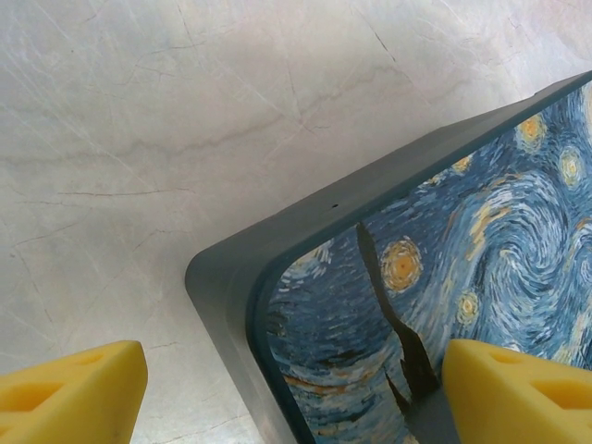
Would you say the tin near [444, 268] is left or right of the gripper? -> right
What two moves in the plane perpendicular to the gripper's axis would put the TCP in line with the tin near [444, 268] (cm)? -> 4 to the right, 2 up
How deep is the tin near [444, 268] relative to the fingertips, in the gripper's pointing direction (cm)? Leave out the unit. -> 1
